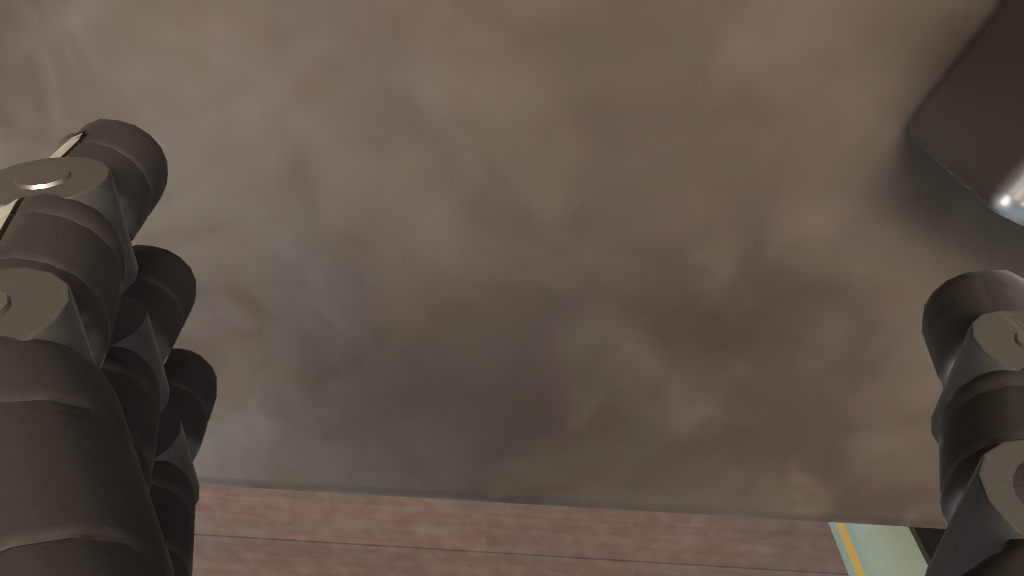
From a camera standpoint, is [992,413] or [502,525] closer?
[992,413]

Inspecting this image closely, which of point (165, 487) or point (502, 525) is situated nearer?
point (165, 487)

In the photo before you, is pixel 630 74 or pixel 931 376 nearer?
pixel 630 74

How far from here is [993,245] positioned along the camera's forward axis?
0.21 meters

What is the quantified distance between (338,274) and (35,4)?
105mm

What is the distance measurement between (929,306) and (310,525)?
170.1 centimetres

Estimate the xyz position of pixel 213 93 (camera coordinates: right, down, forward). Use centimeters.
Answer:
(-8.1, -5.3, 20.4)

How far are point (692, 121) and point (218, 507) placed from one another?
169.1 cm

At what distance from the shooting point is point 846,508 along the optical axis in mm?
273

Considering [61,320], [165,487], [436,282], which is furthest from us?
[436,282]

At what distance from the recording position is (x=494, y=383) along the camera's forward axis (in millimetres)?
251

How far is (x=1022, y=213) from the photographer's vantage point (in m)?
0.16

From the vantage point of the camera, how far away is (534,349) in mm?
243

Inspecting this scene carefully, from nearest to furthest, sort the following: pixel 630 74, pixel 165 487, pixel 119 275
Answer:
pixel 119 275 → pixel 165 487 → pixel 630 74

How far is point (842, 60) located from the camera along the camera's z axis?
190 mm

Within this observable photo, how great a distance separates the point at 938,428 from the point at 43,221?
0.13 meters

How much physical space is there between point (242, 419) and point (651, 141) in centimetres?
17.1

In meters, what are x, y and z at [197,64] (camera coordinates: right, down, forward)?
(-0.084, -0.060, 0.200)

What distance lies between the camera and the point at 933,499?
0.27 m

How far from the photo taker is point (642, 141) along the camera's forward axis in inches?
8.04

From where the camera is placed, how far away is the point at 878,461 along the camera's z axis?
26.0 centimetres

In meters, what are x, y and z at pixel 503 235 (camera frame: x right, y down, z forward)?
(-0.003, -0.016, 0.222)
